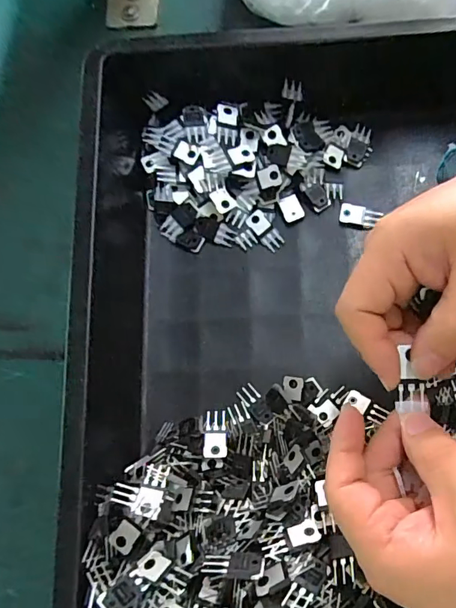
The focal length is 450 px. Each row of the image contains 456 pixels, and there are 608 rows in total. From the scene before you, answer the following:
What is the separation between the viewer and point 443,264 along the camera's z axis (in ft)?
0.646

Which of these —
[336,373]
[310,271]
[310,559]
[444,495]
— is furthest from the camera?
[310,271]

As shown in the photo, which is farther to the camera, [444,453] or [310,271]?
[310,271]

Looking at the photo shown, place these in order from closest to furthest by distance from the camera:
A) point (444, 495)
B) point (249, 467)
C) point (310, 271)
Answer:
1. point (444, 495)
2. point (249, 467)
3. point (310, 271)

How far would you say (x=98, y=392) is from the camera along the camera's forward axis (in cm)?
37.6

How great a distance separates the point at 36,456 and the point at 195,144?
0.270 m

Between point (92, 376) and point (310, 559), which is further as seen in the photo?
point (92, 376)

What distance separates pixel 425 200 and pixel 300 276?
0.166 m

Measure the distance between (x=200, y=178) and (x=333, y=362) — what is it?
178 millimetres

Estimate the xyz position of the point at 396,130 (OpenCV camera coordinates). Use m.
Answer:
(0.151, -0.144, 0.394)

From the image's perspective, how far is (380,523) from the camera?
0.565 feet

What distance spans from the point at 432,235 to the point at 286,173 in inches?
7.86

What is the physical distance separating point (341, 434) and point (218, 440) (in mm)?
134

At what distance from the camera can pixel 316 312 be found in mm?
358

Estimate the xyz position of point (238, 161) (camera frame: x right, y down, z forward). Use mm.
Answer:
(17, -103, 382)

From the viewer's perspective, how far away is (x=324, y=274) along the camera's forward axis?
0.368 metres

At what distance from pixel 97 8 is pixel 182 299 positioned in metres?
0.308

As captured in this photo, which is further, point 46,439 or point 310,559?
point 46,439

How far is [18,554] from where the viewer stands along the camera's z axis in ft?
1.169

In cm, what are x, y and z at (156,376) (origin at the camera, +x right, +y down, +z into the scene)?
(-4.8, 6.2, 36.9)

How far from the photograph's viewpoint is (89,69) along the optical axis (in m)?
0.394

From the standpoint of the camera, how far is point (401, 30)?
343 mm

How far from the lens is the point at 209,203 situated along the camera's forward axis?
0.396m
